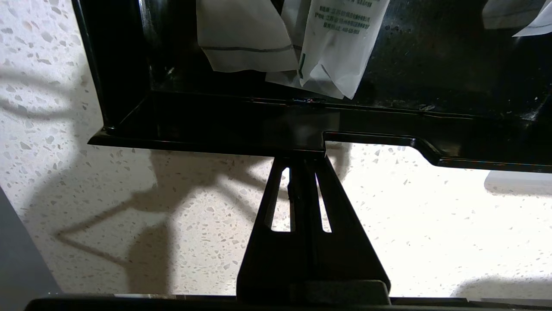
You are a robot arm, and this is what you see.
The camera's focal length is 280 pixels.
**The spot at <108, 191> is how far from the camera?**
Approximately 18.5cm.

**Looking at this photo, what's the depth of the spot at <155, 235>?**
Approximately 20.9cm.

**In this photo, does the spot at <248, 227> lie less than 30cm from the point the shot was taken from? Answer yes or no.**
Yes.

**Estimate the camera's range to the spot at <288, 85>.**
Approximately 14.2cm.

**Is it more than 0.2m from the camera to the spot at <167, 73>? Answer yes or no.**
No.

